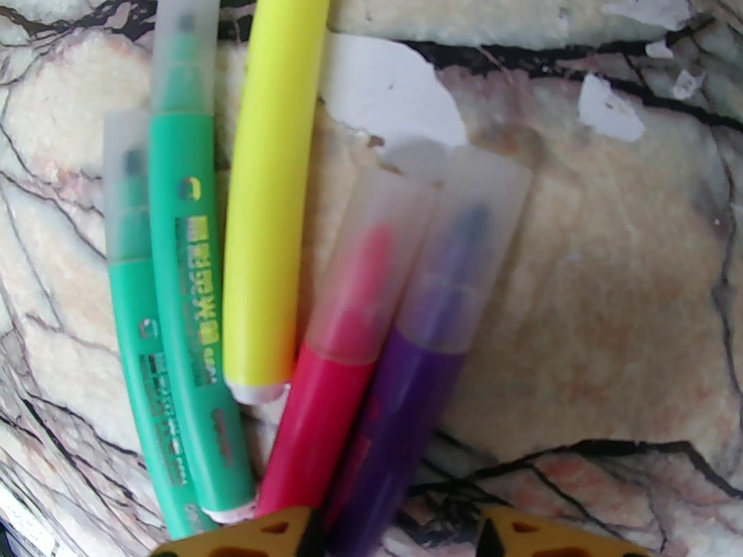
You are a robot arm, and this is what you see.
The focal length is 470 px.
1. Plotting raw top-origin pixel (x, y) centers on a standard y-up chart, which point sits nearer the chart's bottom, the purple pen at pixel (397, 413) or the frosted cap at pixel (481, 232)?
The frosted cap
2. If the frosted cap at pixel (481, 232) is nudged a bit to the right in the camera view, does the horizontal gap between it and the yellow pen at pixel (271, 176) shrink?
No
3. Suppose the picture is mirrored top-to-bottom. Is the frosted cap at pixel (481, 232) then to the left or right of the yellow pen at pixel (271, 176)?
Right
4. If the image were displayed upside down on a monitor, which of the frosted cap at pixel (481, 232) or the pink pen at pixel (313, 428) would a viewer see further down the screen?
The frosted cap
